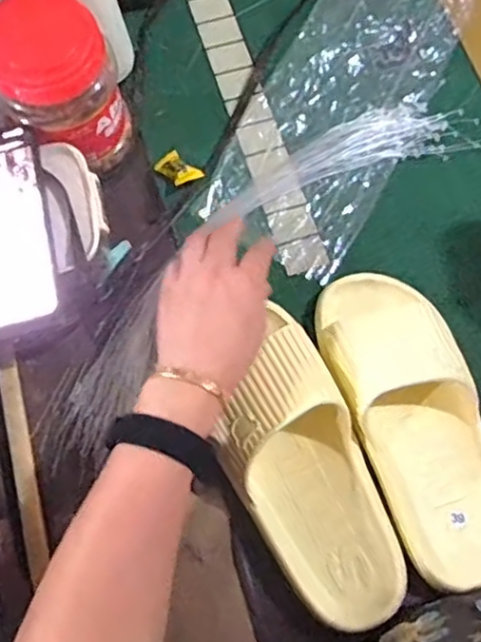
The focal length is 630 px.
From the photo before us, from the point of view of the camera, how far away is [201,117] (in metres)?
0.59

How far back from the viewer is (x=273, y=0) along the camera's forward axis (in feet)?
2.05

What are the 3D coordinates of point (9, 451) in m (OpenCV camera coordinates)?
(-0.180, 0.102, 0.498)

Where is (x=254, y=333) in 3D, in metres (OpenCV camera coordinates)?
(0.010, 0.008, 0.434)

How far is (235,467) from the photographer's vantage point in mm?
457

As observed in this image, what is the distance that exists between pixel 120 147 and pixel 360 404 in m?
0.31

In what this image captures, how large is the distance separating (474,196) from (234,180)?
218 millimetres

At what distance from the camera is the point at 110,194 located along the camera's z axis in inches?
22.48

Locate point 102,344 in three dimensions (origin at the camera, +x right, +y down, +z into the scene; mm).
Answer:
(-114, 20, 522)

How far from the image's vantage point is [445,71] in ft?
1.96

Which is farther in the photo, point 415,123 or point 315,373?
point 415,123

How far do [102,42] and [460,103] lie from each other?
33.0cm

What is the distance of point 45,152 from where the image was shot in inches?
19.23

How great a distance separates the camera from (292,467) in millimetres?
471

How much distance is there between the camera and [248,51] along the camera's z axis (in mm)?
611

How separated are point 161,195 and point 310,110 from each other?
160mm

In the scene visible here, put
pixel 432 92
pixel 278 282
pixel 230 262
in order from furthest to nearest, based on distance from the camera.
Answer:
pixel 432 92 → pixel 278 282 → pixel 230 262

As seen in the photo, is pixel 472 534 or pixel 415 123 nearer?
pixel 472 534

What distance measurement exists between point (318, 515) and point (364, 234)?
0.24 meters

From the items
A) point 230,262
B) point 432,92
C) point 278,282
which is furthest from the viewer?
point 432,92

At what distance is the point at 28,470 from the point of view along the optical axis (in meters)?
0.49

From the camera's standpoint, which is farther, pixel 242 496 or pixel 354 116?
pixel 354 116

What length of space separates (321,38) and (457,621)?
509mm
